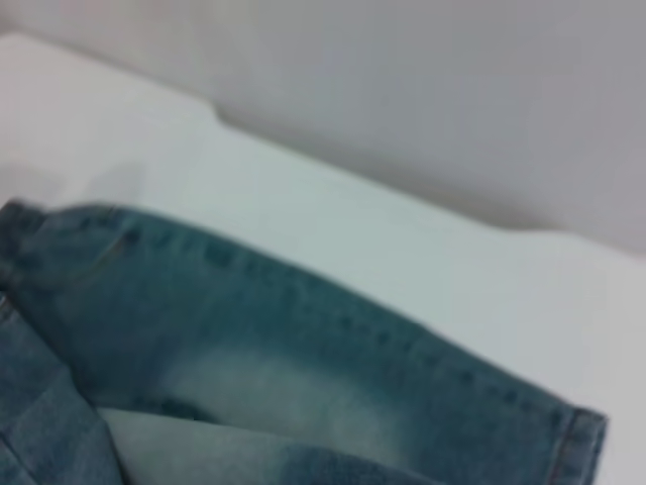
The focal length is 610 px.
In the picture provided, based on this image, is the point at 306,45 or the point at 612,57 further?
the point at 306,45

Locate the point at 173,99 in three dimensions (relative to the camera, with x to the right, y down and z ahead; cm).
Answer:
(-17.3, -15.9, 67.9)

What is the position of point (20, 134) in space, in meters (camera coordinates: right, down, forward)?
(-0.328, -0.115, 0.654)

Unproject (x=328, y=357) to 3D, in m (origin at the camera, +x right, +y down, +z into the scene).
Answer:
(-0.001, 0.077, 0.412)

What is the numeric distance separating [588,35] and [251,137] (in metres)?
0.34

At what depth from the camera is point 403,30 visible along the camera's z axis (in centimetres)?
45.1

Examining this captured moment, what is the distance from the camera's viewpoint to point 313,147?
595 millimetres

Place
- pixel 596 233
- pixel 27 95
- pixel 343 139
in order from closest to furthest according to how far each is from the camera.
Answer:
pixel 596 233 < pixel 343 139 < pixel 27 95

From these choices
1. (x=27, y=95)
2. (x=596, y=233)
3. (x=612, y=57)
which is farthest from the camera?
(x=27, y=95)

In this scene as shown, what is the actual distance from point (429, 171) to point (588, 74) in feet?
0.53

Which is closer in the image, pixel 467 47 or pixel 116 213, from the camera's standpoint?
pixel 467 47

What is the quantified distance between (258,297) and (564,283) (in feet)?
0.73

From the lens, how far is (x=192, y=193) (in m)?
0.56

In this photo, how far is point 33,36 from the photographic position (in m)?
0.82

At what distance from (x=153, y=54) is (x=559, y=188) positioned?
1.486 ft

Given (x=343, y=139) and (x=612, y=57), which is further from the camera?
(x=343, y=139)

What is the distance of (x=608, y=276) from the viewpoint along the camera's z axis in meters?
0.44

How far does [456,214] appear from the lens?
504mm

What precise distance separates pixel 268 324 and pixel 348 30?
0.777 ft

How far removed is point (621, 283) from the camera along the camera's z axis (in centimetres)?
43.4

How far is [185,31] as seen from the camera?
2.012ft

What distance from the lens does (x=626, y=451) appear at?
1.144 ft

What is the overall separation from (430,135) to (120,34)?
0.40 meters
